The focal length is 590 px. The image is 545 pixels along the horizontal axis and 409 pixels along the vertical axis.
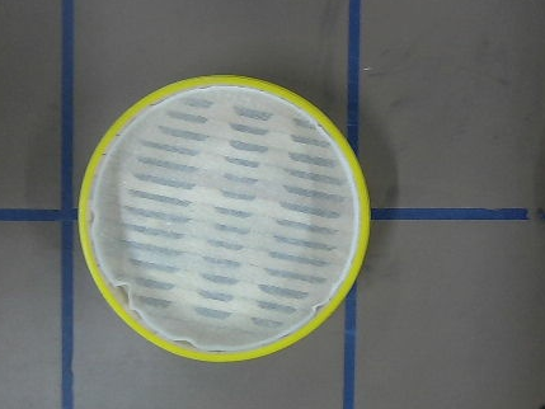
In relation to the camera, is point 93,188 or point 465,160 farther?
point 465,160

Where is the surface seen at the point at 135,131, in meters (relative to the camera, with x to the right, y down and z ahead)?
(-0.105, -0.056, 0.462)

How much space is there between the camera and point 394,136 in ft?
1.638

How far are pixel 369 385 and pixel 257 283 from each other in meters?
0.139

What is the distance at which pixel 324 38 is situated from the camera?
0.497 metres

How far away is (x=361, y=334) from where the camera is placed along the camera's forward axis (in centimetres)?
50.9

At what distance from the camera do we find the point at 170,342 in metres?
0.464

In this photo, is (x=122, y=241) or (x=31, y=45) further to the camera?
(x=31, y=45)

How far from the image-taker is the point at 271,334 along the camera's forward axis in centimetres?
47.2

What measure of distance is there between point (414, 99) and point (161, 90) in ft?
0.691

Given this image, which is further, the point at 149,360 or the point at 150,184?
the point at 149,360

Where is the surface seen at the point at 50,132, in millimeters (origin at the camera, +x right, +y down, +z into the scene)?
(-187, -61, 511)

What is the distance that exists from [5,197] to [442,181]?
374 mm

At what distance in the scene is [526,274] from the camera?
0.502 metres

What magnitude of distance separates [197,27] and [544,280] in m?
0.372

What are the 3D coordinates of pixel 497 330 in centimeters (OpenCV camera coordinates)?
(19.8, 11.2, 50.5)

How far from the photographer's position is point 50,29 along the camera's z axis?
0.507 metres

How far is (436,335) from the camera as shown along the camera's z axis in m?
0.507

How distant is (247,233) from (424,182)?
0.159 meters

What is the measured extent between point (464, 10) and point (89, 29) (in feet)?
1.044

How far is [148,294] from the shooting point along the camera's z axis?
1.557 feet
